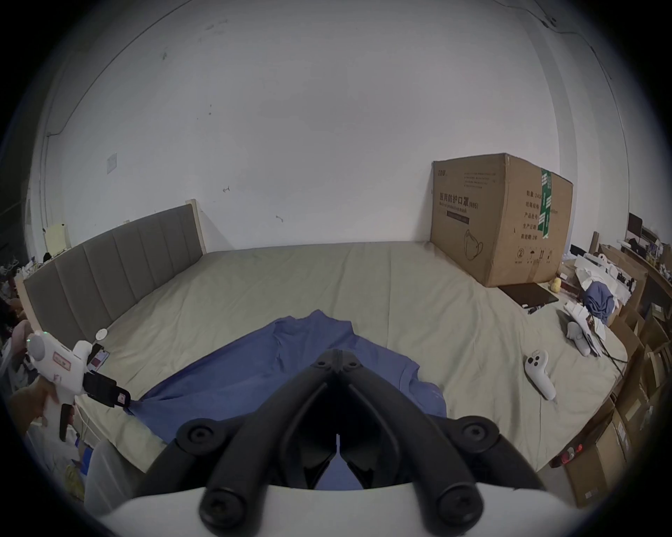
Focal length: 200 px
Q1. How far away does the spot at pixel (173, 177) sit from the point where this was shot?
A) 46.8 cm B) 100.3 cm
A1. B)

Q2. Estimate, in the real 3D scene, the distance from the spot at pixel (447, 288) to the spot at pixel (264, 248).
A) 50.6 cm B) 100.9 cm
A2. B)

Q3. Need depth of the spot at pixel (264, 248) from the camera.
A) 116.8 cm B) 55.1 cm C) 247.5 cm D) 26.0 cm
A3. A)

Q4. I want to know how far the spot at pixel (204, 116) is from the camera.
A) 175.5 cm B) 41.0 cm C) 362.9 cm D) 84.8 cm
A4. D)

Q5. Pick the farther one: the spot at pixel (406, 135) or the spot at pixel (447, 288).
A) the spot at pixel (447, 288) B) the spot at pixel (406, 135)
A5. B)

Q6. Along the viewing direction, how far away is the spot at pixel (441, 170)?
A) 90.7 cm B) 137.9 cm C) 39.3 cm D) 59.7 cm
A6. A)

